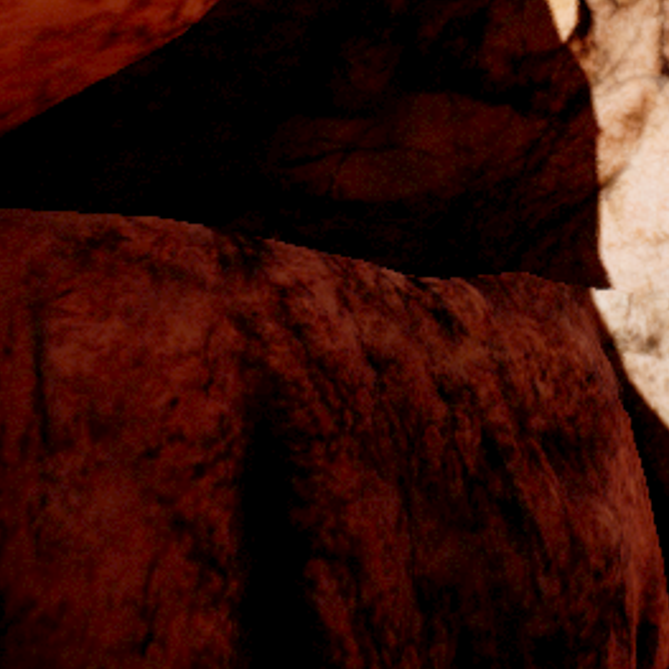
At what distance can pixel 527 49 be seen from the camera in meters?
10.7

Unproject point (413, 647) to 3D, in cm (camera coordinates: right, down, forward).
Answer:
(61, 206, 601)

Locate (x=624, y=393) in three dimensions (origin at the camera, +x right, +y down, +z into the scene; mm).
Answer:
(3270, 666, 8944)

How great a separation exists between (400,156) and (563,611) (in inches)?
242

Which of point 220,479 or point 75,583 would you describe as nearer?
point 75,583

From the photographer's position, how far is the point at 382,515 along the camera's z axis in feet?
20.1

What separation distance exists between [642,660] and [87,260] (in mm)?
5804

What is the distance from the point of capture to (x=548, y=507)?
637 cm

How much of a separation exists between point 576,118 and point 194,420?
7.02 m

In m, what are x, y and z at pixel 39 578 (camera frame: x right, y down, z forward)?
(-1.48, 1.23, 5.14)

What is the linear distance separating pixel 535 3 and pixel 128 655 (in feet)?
30.7

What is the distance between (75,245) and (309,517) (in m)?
2.96

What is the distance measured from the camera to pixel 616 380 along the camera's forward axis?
834 cm

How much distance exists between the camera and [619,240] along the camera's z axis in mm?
10305

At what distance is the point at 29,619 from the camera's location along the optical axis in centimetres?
504

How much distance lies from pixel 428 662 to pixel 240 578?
1.53 m

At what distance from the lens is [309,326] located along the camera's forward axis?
22.3 feet

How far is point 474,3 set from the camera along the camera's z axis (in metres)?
11.5

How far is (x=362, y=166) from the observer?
34.4ft
